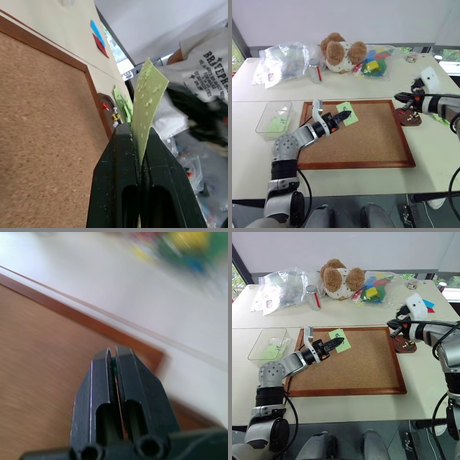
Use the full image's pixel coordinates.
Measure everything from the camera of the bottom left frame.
<question>Let me know whether the surface at (99, 315) is farther from the camera than 0.1 meters.</question>
<answer>yes</answer>
<question>how far apart the surface at (151, 269) and the surface at (99, 315)
Answer in m.</question>
<answer>0.129 meters</answer>
<question>Give the depth of the surface at (144, 406) relative to the camera. Answer in m.</question>
<answer>The surface at (144, 406) sits about 0.062 meters away.</answer>
<question>How far off is the surface at (151, 269) from whoever took this picture? Answer in m.</question>
<answer>Maybe 0.327 meters.</answer>
<question>Find the depth of the surface at (48, 242). Answer in m.</question>
<answer>0.356 meters from the camera.</answer>
<question>Kindly provide the distance between the surface at (144, 406) and the surface at (171, 416). Answer in m.</question>
<answer>~0.008 meters</answer>
<question>What is the distance between the camera and the surface at (171, 416)? Answer in m.</question>
<answer>The camera is 0.061 meters from the surface at (171, 416).</answer>
<question>Looking at this photo, what's the depth of the surface at (18, 242)? Answer in m.</question>
<answer>Approximately 0.340 meters.</answer>
